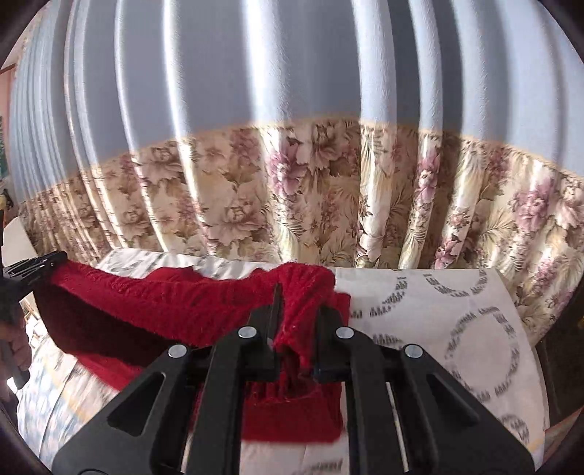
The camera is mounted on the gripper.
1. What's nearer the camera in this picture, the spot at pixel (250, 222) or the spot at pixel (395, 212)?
The nearer one is the spot at pixel (395, 212).
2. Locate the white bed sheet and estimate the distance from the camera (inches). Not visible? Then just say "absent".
(438, 314), 11.4in
